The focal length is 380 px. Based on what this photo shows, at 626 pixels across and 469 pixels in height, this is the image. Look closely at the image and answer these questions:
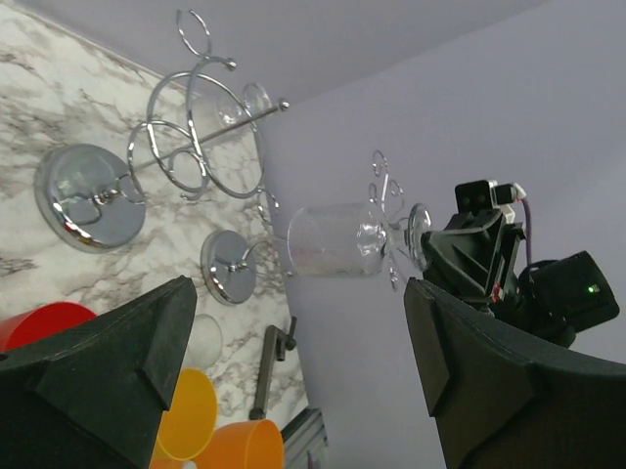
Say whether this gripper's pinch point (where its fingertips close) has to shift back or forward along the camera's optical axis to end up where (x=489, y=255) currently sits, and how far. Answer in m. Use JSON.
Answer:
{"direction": "forward", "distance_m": 0.210}

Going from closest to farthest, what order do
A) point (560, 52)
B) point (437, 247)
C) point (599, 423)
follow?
point (599, 423) < point (437, 247) < point (560, 52)

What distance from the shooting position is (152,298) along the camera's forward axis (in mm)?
116

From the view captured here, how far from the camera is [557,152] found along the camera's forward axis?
0.726m

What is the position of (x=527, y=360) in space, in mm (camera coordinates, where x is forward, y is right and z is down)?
(72, 40, 23)

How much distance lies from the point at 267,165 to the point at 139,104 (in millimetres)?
401

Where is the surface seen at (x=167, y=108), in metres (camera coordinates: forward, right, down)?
(0.695, -0.271, -0.238)

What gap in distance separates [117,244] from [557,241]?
761 millimetres

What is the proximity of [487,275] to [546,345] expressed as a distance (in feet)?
0.925

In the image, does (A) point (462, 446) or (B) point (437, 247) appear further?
(B) point (437, 247)

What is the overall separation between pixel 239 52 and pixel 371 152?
1.167 ft

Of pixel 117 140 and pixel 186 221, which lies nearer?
pixel 117 140

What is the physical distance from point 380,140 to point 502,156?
0.260 m

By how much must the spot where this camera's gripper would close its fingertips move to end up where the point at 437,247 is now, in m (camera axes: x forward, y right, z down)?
(0.174, 0.109, -0.012)

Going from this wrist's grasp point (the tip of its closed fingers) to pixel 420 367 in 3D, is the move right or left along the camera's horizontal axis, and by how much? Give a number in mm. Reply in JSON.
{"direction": "right", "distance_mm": 43}

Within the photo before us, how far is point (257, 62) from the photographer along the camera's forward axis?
0.742 meters

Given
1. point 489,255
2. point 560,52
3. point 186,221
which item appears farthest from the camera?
point 560,52

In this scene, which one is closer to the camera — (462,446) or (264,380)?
(462,446)

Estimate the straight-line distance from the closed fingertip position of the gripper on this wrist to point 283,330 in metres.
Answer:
0.762

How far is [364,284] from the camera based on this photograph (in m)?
0.887

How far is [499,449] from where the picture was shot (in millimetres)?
76

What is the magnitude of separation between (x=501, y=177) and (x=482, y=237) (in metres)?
0.474

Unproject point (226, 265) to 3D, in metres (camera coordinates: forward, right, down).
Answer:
(0.721, -0.169, 0.049)

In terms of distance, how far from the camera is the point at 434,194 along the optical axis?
2.708 ft

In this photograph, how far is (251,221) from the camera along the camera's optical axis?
2.842 ft

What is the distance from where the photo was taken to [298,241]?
33.6cm

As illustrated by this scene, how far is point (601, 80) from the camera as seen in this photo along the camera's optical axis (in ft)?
2.289
